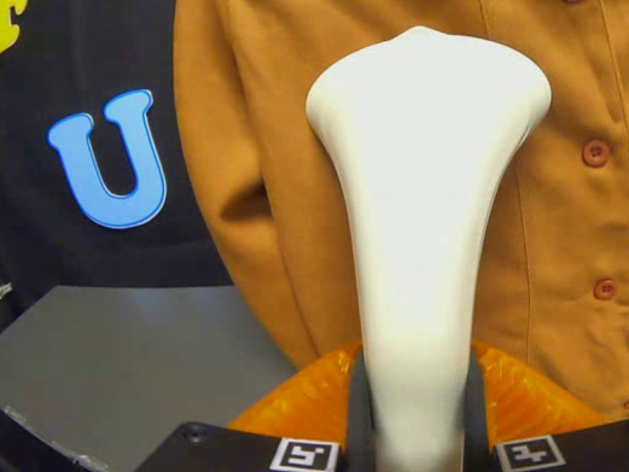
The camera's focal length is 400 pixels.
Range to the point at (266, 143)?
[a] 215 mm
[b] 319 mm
[a]
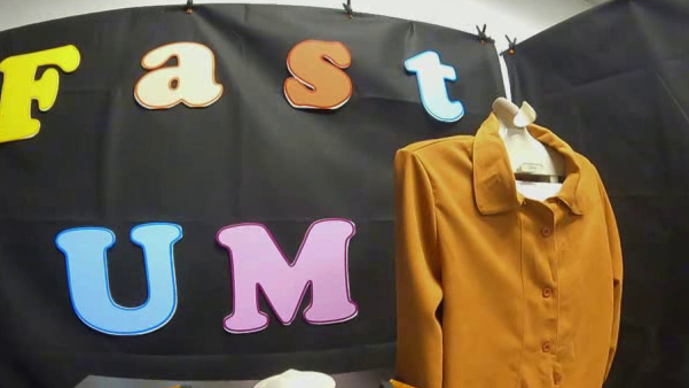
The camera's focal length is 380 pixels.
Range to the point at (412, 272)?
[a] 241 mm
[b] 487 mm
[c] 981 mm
[b]
